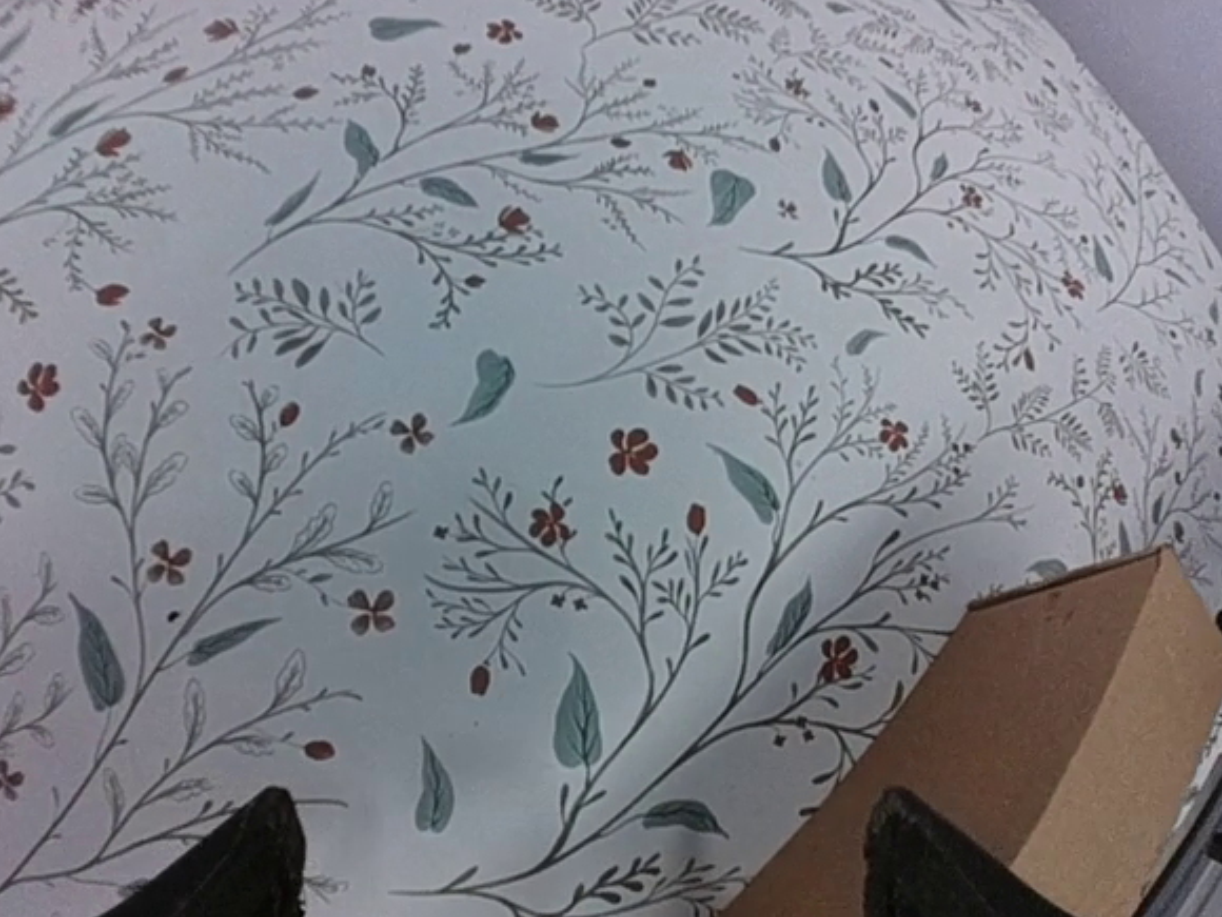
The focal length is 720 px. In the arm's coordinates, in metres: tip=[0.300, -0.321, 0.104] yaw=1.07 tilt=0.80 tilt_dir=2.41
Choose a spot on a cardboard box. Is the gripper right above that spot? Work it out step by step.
Cardboard box: at (1056, 722)
Going straight down, the gripper lands at: (500, 777)
Gap right in the picture: about 0.123 m
Gap up in the picture: about 0.008 m
Picture right, in the arm's axes = (cos(yaw), sin(yaw)) = (cos(1.07), sin(1.07)) = (0.480, 0.877)
Picture up, in the arm's axes = (-sin(yaw), cos(yaw)) = (-0.877, 0.480)
Move = gap right * picture right + gap up * picture up = 0.123 * (0.480, 0.877) + 0.008 * (-0.877, 0.480) = (0.052, 0.112) m
Target = tip + move = (0.300, -0.321) + (0.052, 0.112) = (0.352, -0.209) m
Distance to move = sqrt(0.052^2 + 0.112^2) = 0.123 m
Lined up (within 0.02 m)? 0.123 >= 0.02, so no
